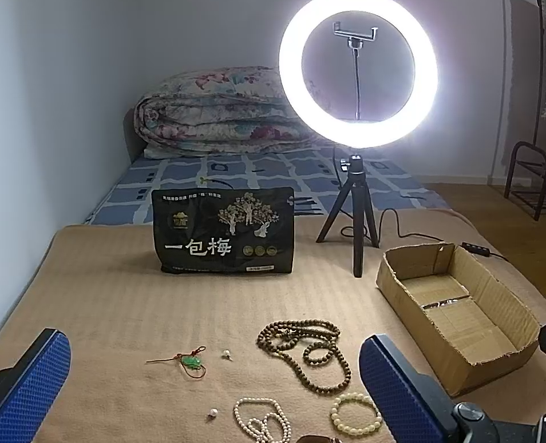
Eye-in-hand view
Range to the spot at (170, 21)? I need it in meters.

Somewhere near 1.450 m.

Depth of the tripod at (358, 202) minus depth of the tan blanket at (107, 320)? I need it in meters.

0.141 m farther.

Which of the two, the black snack bag at (225, 231) or the folded quilt at (210, 114), is further from the camera?

I'd go with the folded quilt.

What's the spatial distance between the folded quilt at (210, 114) and the black snack bag at (225, 231)? I need it in meters.

Straight line: 0.806 m.

Please determine whether the spot at (316, 102) is closer to the camera than the spot at (283, 11).

Yes

Which sits closer to the camera, the spot at (314, 361) or the spot at (215, 243), in this frame?

The spot at (314, 361), I think.

As seen in the photo, which lies farther from the camera: the spot at (69, 152) or the spot at (336, 393)?

The spot at (69, 152) sits farther back.

How far would I have to move to get from the tripod at (358, 202) to the tan blanket at (107, 320) in a straight line? I need it in meters.

Close to 0.454 m.

